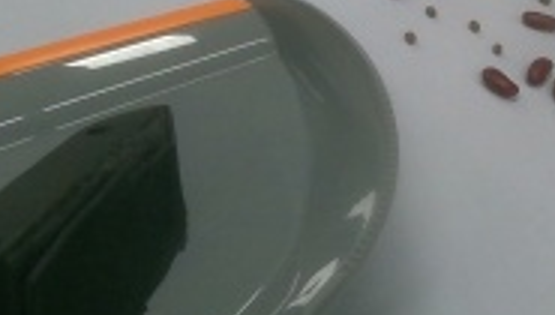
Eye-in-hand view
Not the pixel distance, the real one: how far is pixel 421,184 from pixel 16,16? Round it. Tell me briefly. The distance of pixel 421,184 from pixel 16,16 is about 16 cm.
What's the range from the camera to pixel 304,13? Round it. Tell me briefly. Looking through the camera, pixel 304,13 is about 23 cm away.
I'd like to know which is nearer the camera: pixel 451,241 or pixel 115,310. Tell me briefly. In the comparison between pixel 451,241 and pixel 115,310, the closer to the camera is pixel 115,310.
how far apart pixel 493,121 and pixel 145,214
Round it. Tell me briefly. The Euclidean distance from pixel 493,121 to pixel 145,214 measures 17 cm.
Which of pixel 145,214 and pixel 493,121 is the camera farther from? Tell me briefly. Of pixel 145,214 and pixel 493,121, the one with the larger depth is pixel 493,121.
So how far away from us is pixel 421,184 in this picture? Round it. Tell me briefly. The estimated depth of pixel 421,184 from the camera is 20 cm.
